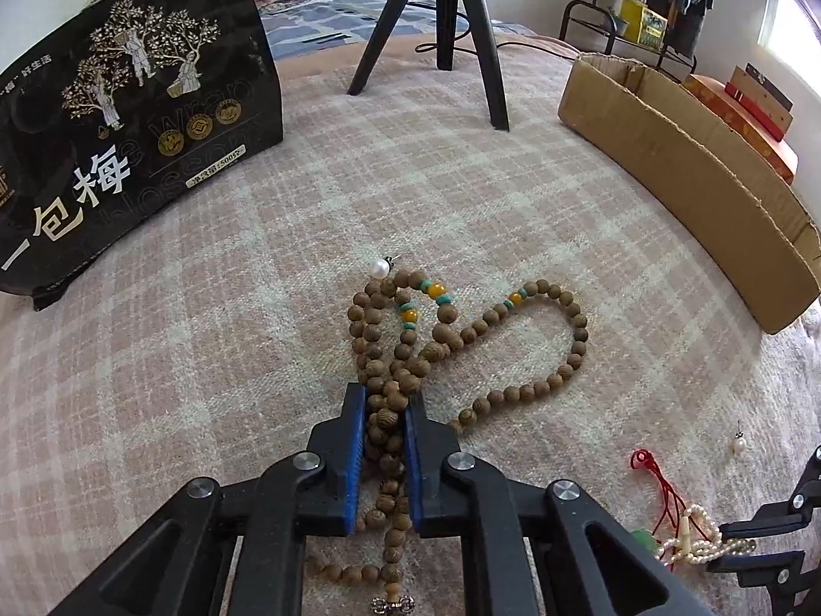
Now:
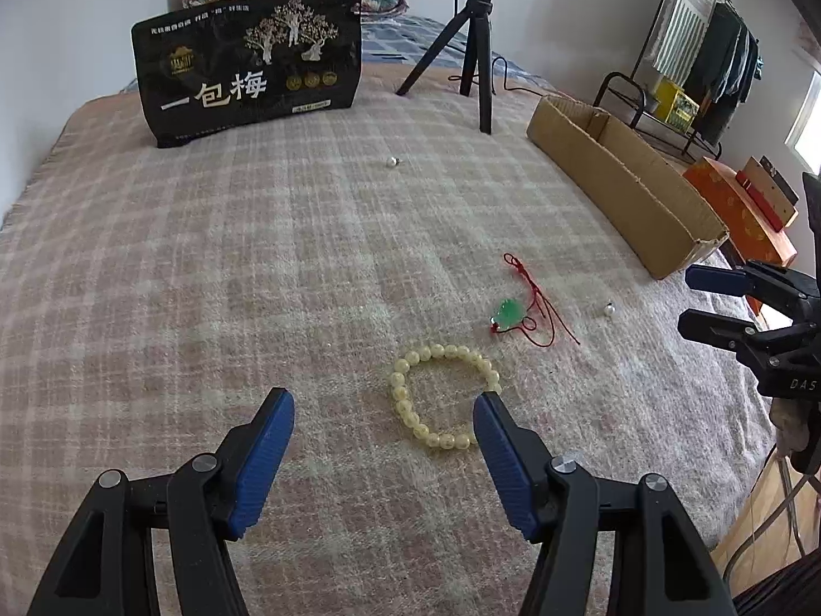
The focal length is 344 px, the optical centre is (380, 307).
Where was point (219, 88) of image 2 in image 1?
[60, 205]
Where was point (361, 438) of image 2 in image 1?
out of view
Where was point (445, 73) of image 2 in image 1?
[410, 43]
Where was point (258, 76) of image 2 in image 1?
[111, 156]
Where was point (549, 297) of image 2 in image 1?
[680, 486]
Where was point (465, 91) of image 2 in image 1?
[445, 64]
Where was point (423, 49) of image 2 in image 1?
[369, 20]
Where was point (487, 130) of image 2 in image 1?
[504, 125]
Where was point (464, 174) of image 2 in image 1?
[514, 246]
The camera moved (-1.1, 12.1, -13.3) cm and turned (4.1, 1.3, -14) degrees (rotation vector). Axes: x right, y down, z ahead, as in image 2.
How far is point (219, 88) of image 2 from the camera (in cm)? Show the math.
Same point in image 1: (60, 205)
Lens distortion: too large to triangulate
Depth ≈ 26.3 cm
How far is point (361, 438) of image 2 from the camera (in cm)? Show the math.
Same point in image 1: out of view, so can't triangulate
Depth ≈ 15.7 cm
